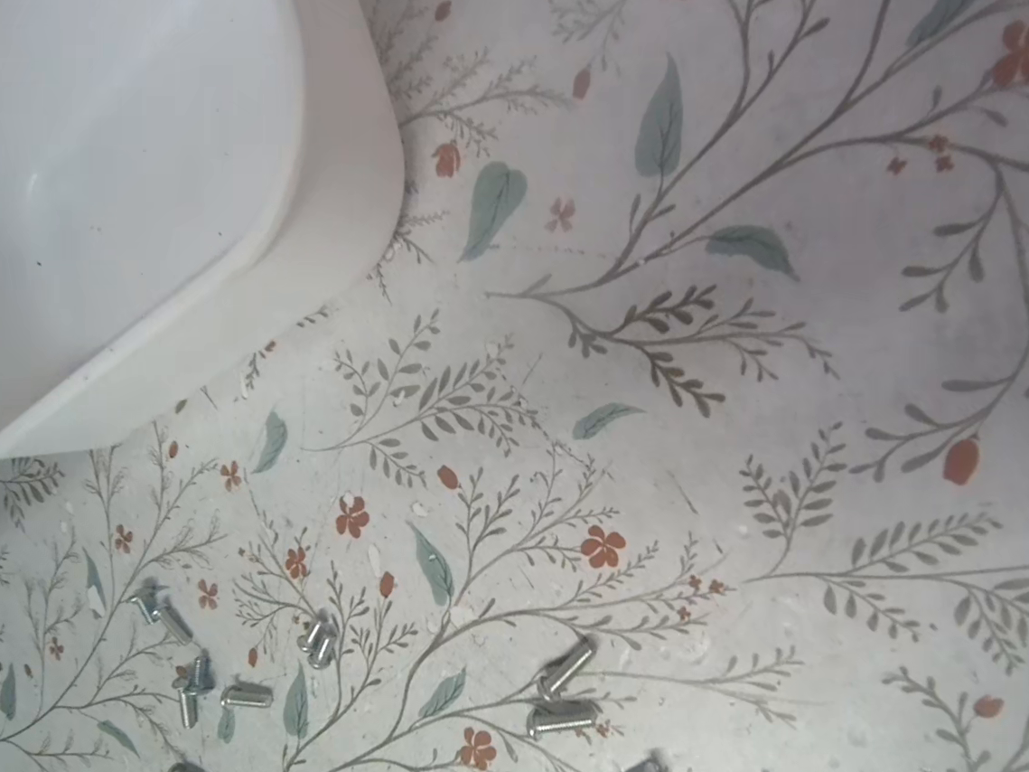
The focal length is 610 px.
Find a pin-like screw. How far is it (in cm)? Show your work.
Location: (560, 674)
Opposite edges: (540, 692), (593, 642)
Span in pixels = √((593 − 540)² + (692 − 642)²) = 73 px
Physical span ≈ 2.5 cm
Depth = focal length × physical span ÷ span in pixels = 610 × 2.5 ÷ 73 = 20.9 cm
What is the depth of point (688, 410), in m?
0.188
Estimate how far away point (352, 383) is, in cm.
24.0
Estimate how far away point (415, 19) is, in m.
0.217
